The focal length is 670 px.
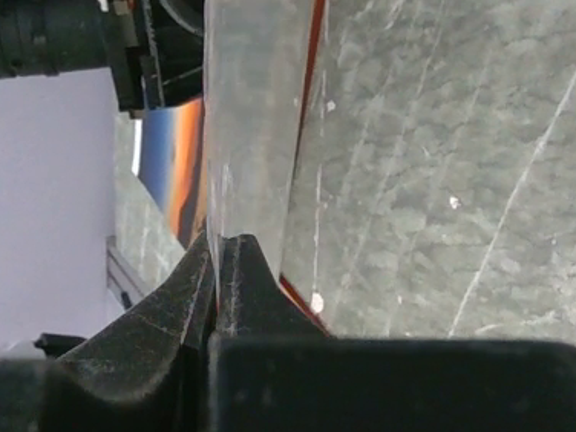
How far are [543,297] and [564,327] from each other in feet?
0.044

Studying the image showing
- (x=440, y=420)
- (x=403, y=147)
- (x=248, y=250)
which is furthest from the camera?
(x=403, y=147)

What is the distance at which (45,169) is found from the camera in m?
0.838

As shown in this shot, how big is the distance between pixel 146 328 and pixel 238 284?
22mm

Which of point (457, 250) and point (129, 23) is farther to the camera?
point (129, 23)

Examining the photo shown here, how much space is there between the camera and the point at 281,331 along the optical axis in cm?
8.8

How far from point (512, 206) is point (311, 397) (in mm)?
264

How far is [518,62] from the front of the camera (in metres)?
0.268

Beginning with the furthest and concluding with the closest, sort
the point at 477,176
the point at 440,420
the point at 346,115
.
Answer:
the point at 346,115 → the point at 477,176 → the point at 440,420

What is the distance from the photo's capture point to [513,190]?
0.915 ft

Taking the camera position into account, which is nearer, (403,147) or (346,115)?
(403,147)

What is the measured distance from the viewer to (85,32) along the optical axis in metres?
0.354

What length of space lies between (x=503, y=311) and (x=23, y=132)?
27.01 inches

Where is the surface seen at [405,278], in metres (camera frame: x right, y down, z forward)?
(0.060, 0.031, 0.349)

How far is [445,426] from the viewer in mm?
32

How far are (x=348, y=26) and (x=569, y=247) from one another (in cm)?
17.5

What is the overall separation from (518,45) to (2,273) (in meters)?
0.760

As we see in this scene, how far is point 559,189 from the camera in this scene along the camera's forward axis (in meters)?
0.259

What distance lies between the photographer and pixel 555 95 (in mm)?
255

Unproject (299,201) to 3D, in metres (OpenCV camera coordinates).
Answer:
(0.007, -0.010, 0.436)

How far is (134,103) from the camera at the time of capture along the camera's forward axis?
39.2 centimetres

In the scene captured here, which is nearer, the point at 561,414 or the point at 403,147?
the point at 561,414

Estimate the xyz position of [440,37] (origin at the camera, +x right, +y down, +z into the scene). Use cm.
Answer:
(7.0, -8.3, 30.5)
